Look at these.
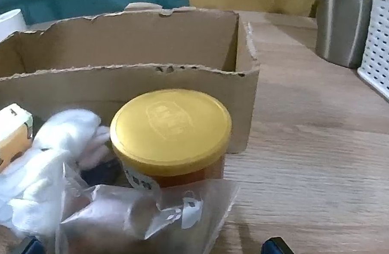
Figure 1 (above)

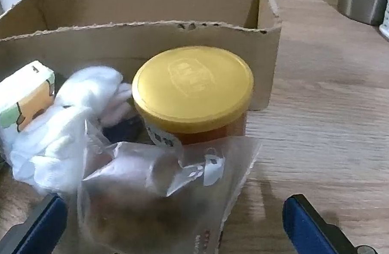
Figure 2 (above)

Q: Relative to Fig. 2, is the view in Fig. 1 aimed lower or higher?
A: higher
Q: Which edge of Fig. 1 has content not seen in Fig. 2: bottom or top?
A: top
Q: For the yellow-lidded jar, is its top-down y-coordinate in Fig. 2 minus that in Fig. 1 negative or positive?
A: negative
